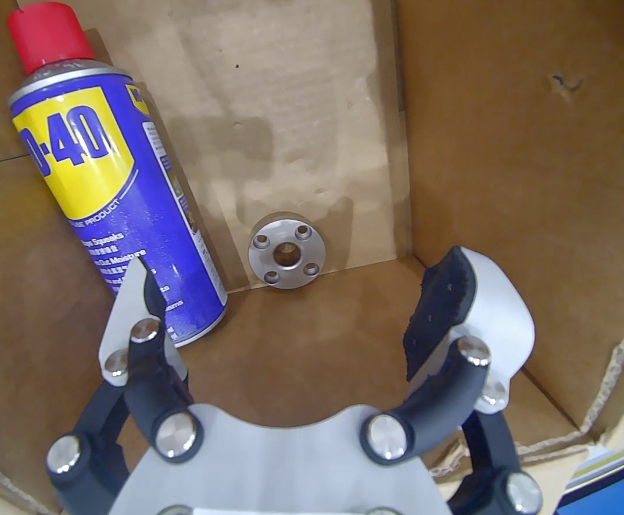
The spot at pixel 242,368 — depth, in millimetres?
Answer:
161 millimetres
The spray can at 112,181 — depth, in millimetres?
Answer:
129 millimetres
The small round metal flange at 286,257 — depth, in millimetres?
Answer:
205 millimetres
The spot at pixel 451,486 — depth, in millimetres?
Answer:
105 millimetres
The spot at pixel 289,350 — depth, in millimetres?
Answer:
169 millimetres
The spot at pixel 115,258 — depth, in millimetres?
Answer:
144 millimetres
